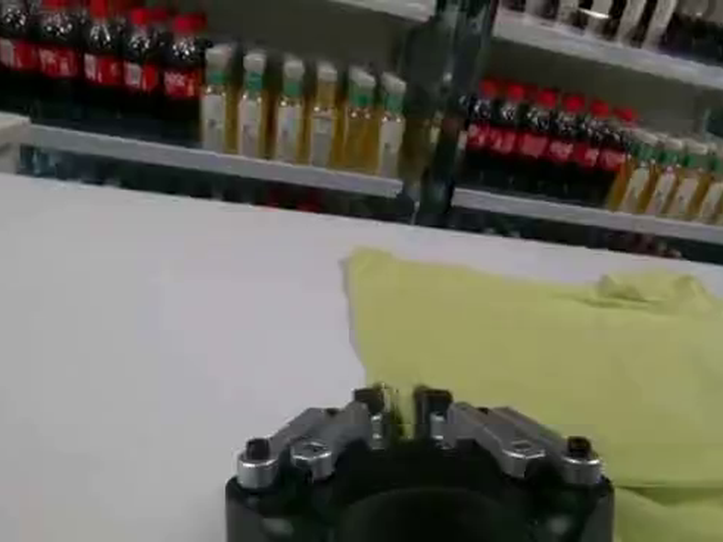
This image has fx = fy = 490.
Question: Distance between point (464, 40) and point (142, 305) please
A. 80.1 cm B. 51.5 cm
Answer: A. 80.1 cm

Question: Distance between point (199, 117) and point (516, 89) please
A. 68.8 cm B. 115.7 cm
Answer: A. 68.8 cm

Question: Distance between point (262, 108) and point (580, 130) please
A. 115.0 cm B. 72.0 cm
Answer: B. 72.0 cm

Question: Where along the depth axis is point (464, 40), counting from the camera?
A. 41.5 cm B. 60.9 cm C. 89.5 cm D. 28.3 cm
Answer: C. 89.5 cm

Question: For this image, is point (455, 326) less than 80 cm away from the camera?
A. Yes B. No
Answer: A. Yes

